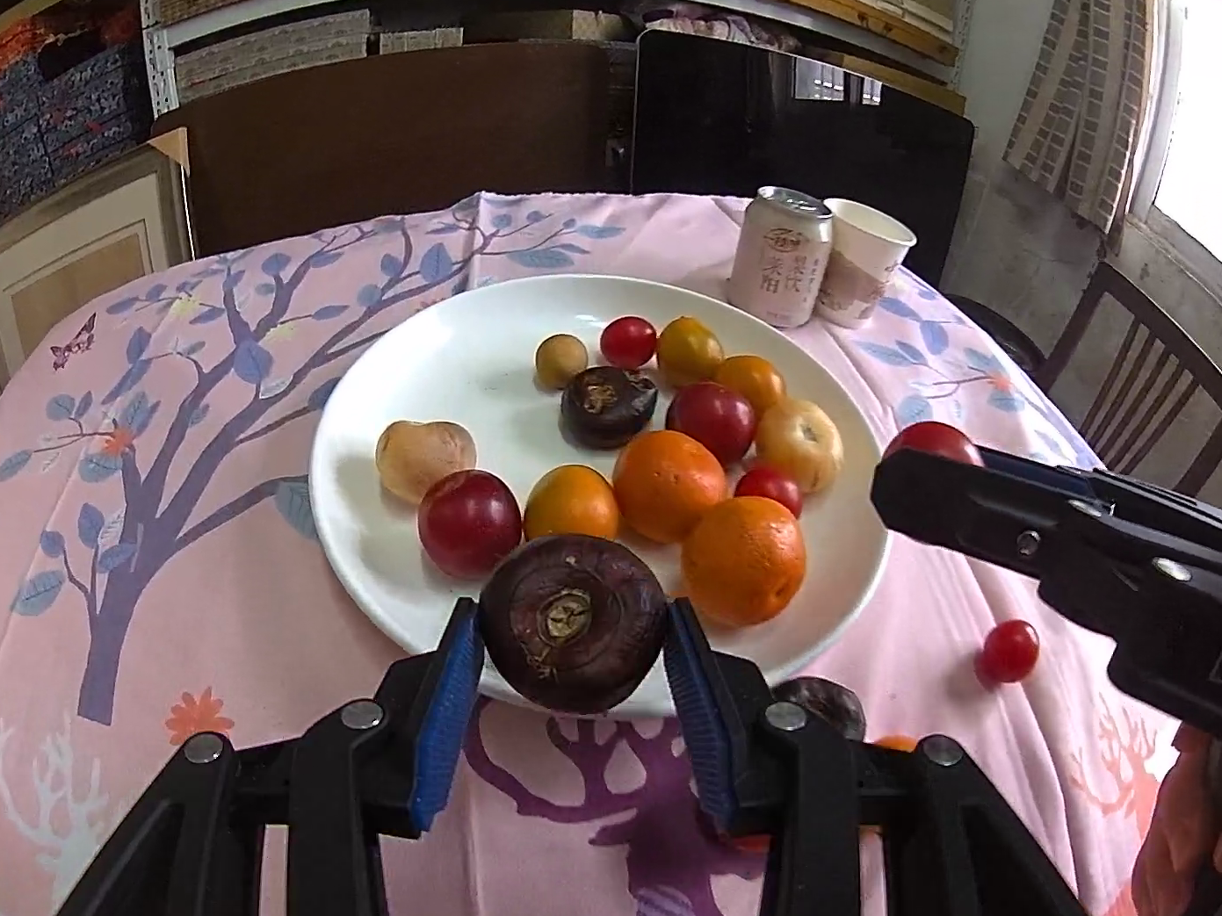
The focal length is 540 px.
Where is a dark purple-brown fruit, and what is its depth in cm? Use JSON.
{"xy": [571, 609], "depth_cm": 11.2}
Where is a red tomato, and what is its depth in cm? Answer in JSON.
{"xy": [630, 340], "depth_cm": 28.0}
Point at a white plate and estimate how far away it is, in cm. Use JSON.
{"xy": [459, 360], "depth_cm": 28.2}
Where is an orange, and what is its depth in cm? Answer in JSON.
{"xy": [742, 558], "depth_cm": 16.7}
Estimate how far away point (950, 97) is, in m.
0.875
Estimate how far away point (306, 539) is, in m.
0.216
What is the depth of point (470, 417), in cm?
26.6
